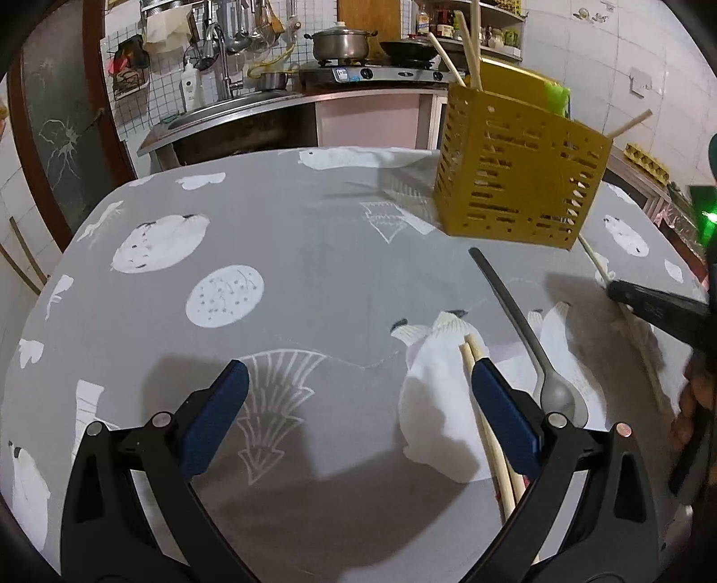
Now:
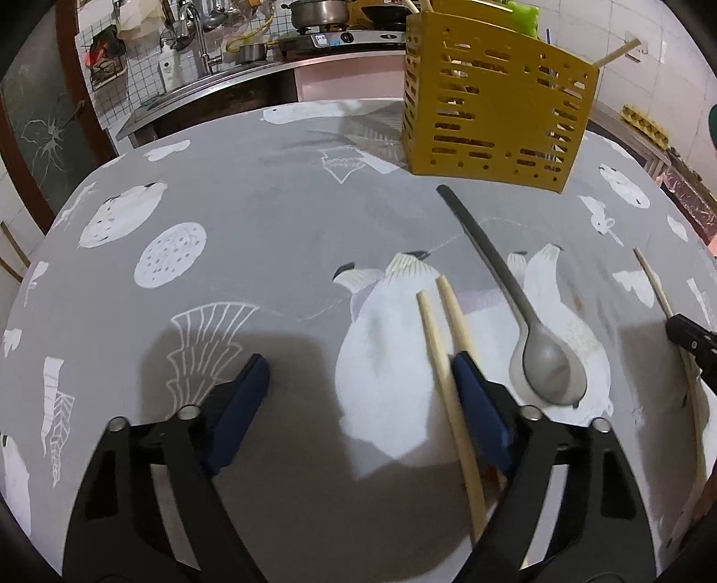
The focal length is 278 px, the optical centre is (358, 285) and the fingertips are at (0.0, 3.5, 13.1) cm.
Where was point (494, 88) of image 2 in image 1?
[524, 162]
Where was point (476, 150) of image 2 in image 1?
[502, 216]
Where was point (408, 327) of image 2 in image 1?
[453, 374]
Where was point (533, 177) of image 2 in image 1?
[549, 237]
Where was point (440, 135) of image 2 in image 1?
[474, 202]
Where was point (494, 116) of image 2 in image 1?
[521, 187]
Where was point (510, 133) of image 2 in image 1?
[533, 201]
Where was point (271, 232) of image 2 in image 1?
[328, 286]
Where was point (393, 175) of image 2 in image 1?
[432, 236]
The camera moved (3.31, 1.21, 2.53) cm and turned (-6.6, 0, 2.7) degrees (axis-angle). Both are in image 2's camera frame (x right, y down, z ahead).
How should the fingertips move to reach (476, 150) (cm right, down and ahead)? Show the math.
Match in image 1: (502, 216)
Lens distortion: too large to triangulate
Depth by eye: about 18.1 cm
Right of the camera: about 9.0 cm
Down from the camera: about -10.3 cm
From the fingertips = (right, down, depth) - fingertips = (9.0, -10.3, 18.1) - (0.0, 3.5, 13.1) = (9.0, -13.8, 5.0) cm
Would closing now pinch that exact spot? no
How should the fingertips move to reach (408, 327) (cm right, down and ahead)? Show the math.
Match in image 1: (453, 374)
Lens distortion: too large to triangulate
Depth by eye: about 12.5 cm
Right of the camera = (x - centre x) * depth / focal length = (408 - 358) * 12.5 / 278 = 2.2 cm
Down from the camera = (y - centre y) * depth / focal length = (327 - 285) * 12.5 / 278 = 1.9 cm
From the fingertips = (right, down, depth) - fingertips = (2.2, 1.9, 12.5) - (0.0, 3.5, 13.1) = (2.2, -1.6, -0.6) cm
Would closing now pinch that exact spot? maybe
